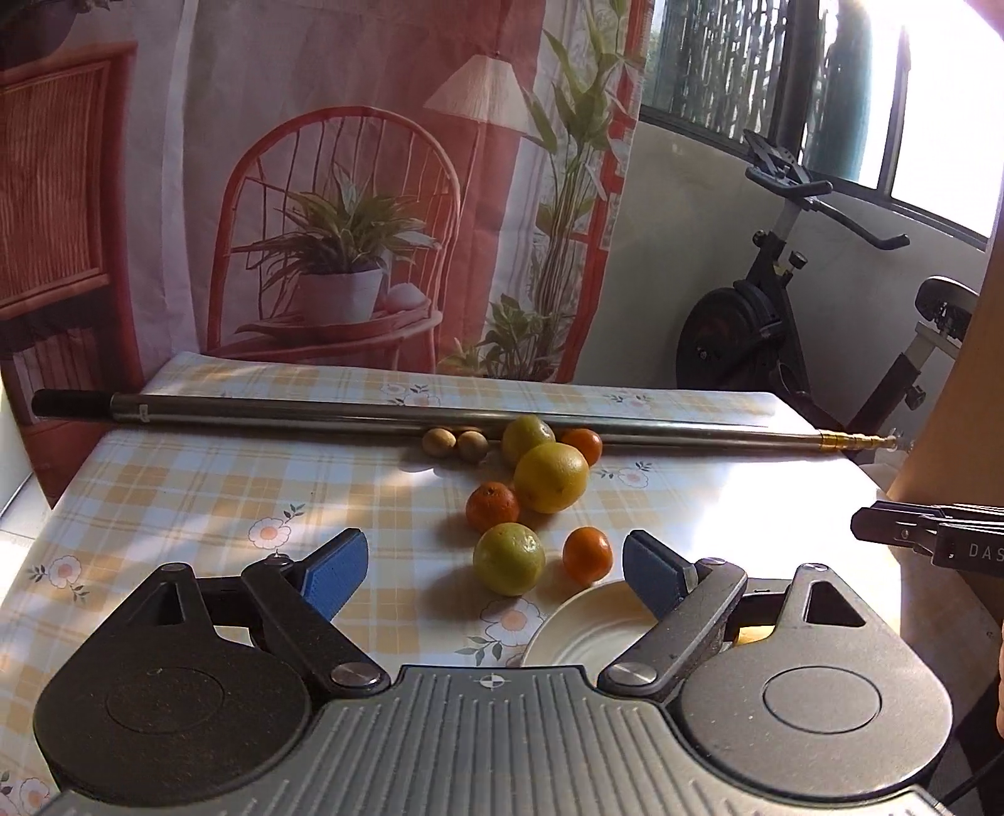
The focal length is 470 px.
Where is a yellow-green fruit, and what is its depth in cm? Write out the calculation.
Location: (510, 559)
Endpoints: (493, 590), (525, 526)
Span in the image = sqrt((525 - 493)**2 + (590 - 526)**2) = 72 px
Actual span ~ 4.5 cm
Distance from the camera = focal length * actual span / span in the image = 470 * 4.5 / 72 = 29.4 cm
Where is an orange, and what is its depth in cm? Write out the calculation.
Location: (587, 556)
Endpoints: (564, 565), (609, 544)
Span in the image = sqrt((609 - 564)**2 + (565 - 544)**2) = 50 px
Actual span ~ 3.4 cm
Distance from the camera = focal length * actual span / span in the image = 470 * 3.4 / 50 = 32.0 cm
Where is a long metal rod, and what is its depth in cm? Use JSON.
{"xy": [130, 409], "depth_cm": 35.4}
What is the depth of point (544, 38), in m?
0.63
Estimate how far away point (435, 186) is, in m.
0.68
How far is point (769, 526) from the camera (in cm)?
39.6
